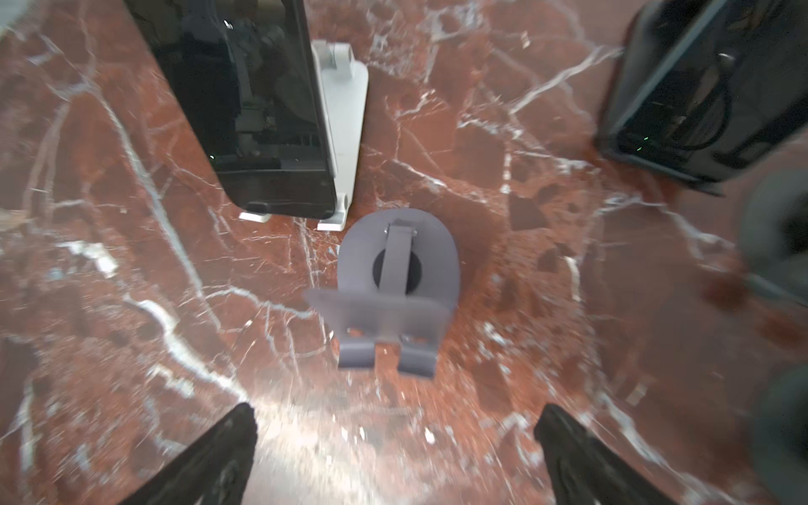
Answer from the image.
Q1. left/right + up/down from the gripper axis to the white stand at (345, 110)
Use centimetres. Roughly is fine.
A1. Left by 3 centimetres / up by 8 centimetres.

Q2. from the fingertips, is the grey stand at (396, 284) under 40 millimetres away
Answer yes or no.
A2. No.

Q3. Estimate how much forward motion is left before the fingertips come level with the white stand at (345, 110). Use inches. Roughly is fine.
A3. 7 inches.

